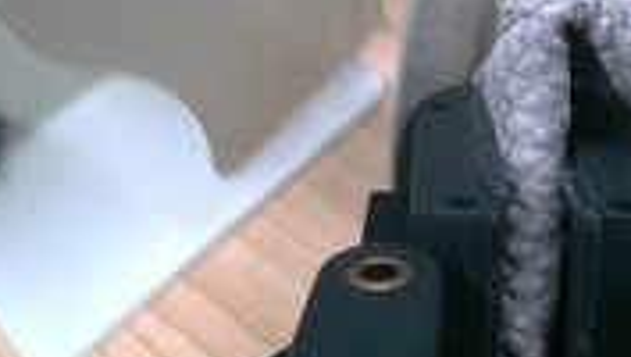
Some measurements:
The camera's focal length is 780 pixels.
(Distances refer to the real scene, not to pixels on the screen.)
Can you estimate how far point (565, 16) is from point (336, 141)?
Roughly 166mm in a straight line.

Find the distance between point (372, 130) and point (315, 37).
They're about 36mm apart.

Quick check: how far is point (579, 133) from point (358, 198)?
My estimate is 153mm.

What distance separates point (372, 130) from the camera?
Looks like 255mm.

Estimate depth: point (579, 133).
It's 90mm away.

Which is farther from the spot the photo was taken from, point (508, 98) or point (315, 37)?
Point (315, 37), it's more distant.

